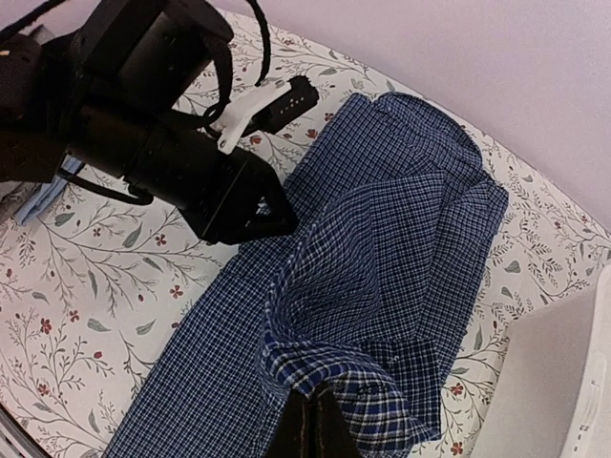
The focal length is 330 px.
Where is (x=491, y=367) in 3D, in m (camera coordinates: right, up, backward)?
(0.227, -0.174, -0.332)

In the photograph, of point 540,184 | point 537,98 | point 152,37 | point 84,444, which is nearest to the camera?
point 152,37

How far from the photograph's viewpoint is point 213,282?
0.315 meters

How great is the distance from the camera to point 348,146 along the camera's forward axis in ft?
1.279

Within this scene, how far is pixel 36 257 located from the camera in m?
0.310

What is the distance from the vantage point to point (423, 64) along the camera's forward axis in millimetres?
439

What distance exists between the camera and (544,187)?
446mm

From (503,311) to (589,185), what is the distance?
1.006ft

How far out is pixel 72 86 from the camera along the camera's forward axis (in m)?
0.121

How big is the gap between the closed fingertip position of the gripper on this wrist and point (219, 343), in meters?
0.229

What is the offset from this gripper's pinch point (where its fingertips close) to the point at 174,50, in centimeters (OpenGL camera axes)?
(-6.6, 13.8, -3.9)

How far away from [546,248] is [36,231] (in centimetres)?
72.1

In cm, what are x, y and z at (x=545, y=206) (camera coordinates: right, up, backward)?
(38.8, 3.4, -43.2)

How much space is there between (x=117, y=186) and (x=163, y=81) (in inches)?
10.61

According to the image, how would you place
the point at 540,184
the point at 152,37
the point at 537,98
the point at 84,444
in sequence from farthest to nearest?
1. the point at 540,184
2. the point at 537,98
3. the point at 84,444
4. the point at 152,37

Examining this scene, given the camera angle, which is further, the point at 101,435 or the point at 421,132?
the point at 421,132

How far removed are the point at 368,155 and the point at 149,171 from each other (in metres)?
0.276

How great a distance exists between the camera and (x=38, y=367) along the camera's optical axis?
0.265 meters

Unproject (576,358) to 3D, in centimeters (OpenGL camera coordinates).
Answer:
(23.1, -11.3, -19.7)

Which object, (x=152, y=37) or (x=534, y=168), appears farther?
(x=534, y=168)

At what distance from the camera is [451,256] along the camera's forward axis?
350mm

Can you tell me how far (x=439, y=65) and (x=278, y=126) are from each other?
33.3 centimetres

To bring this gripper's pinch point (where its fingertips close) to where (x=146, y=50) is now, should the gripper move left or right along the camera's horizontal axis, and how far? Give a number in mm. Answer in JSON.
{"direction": "left", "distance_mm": 79}

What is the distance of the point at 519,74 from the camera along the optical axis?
360 mm

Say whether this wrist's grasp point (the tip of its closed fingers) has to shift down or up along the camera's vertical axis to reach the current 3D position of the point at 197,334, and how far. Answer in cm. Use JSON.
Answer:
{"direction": "down", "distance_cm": 5.3}

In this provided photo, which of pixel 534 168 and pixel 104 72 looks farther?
pixel 534 168

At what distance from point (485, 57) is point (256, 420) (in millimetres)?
534
